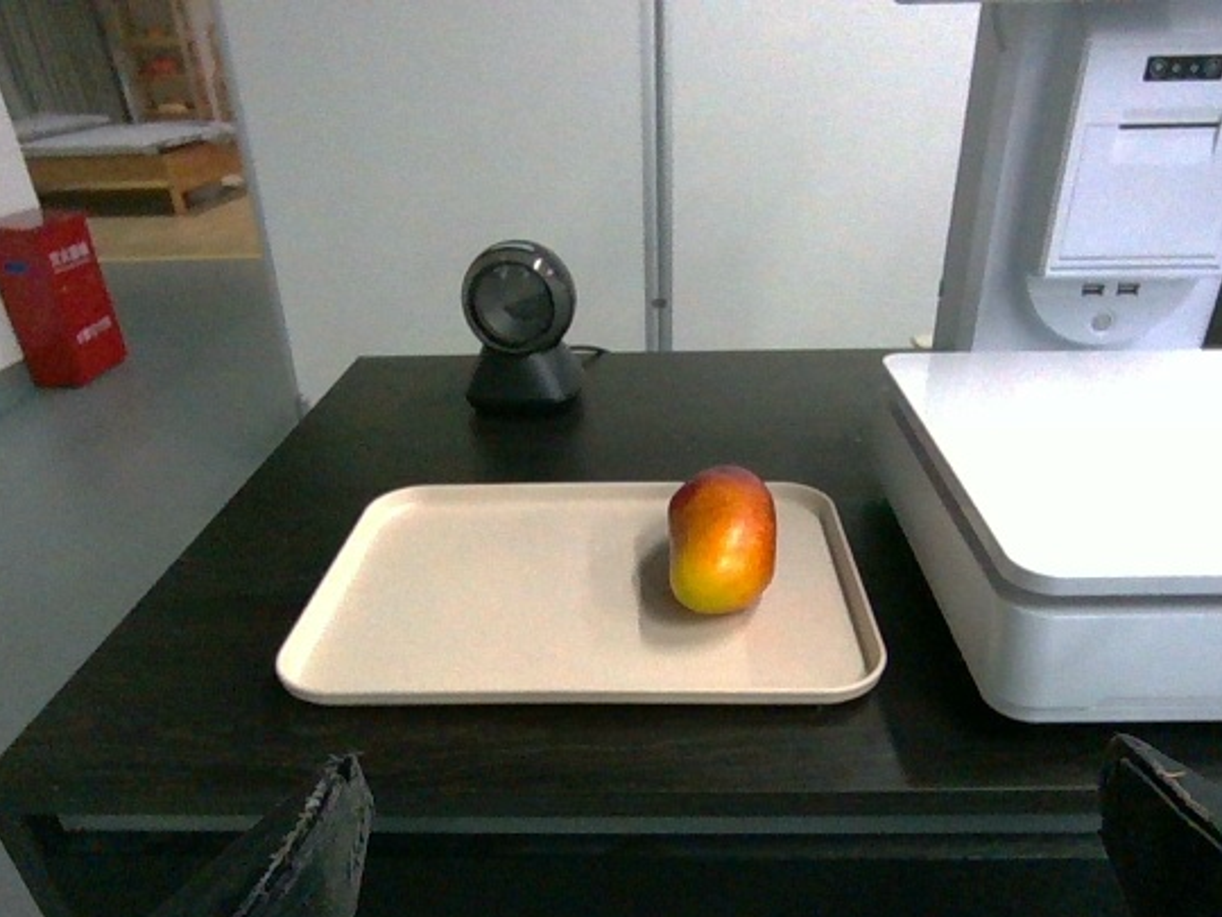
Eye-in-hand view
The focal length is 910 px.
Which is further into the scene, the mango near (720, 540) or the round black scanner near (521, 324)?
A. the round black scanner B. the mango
A
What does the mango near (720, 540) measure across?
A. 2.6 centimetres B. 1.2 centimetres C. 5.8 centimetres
C
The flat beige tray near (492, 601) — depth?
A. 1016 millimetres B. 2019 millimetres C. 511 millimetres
C
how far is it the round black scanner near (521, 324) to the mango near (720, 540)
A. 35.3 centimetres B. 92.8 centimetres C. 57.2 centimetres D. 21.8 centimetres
A
